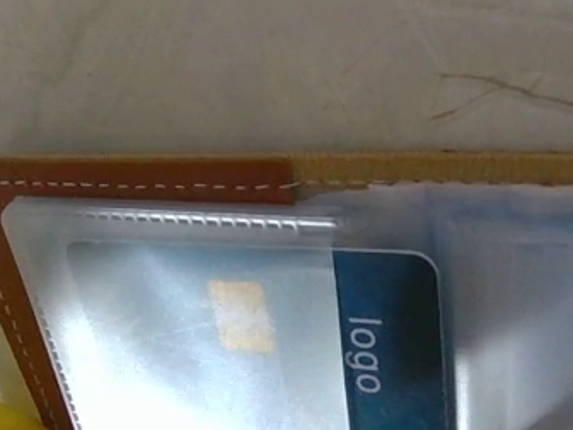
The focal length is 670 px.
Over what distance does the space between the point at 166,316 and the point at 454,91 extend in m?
0.050

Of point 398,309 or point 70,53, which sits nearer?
point 398,309

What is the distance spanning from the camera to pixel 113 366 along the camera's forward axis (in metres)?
0.107

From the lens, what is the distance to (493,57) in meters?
0.074

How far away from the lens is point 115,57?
0.314ft

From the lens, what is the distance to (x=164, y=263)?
0.304ft

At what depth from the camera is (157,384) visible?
103 millimetres

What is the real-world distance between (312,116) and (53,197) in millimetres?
41

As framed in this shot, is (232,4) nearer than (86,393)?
Yes

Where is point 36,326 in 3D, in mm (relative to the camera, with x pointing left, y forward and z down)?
(42, 115, 19)

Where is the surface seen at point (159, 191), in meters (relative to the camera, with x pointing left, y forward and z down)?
(0.017, 0.091, -0.003)

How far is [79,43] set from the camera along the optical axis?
0.097 m

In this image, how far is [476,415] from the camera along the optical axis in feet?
0.264

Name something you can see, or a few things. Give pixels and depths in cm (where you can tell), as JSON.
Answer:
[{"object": "brown card holder", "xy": [123, 180], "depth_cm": 9.5}, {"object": "table", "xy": [309, 2], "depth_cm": 8.1}, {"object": "dark blue credit card", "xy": [386, 362], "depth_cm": 8.2}, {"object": "clear sleeve", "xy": [157, 376]}]

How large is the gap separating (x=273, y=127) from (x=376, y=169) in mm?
16

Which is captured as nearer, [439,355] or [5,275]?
[439,355]

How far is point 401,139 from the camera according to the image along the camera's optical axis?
0.082m

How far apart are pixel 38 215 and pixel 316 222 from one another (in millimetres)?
45
